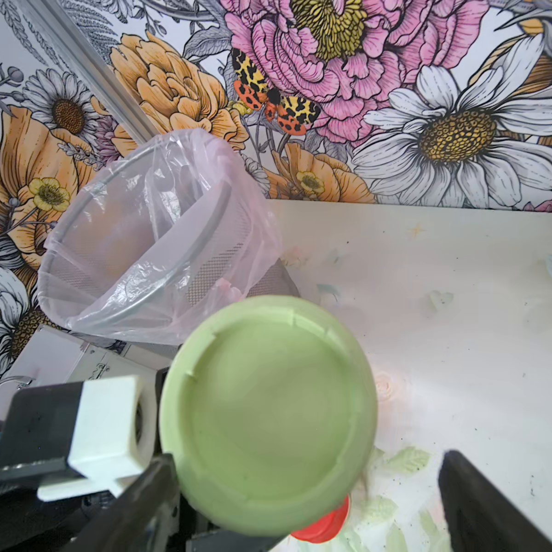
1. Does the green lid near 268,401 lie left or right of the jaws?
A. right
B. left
B. left
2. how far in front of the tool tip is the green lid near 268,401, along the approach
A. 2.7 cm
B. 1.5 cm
A. 2.7 cm
